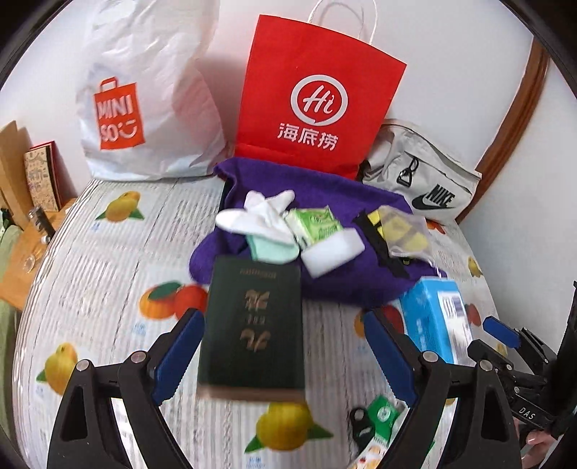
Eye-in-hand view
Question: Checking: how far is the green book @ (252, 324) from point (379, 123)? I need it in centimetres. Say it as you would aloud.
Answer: Thirty-four centimetres

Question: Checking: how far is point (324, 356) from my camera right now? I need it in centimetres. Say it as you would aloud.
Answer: Twenty-one centimetres

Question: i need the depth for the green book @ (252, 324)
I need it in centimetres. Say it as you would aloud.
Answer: Sixteen centimetres

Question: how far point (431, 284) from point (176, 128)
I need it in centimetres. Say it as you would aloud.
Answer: Thirty-eight centimetres

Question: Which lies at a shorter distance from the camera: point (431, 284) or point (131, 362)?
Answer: Point (131, 362)

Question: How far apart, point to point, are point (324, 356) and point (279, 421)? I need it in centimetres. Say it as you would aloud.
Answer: Eight centimetres

